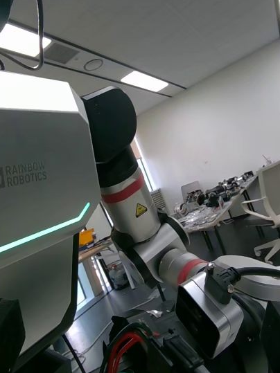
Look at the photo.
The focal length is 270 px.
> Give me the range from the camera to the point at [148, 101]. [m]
About 5.67 m.
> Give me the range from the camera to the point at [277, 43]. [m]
About 4.49 m.
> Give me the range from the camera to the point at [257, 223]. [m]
About 2.95 m.
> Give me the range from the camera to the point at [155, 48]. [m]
About 3.67 m.
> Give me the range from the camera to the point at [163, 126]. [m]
About 5.94 m.
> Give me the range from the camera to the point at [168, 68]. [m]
About 4.38 m.
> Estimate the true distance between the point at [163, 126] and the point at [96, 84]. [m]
roughly 2.12 m
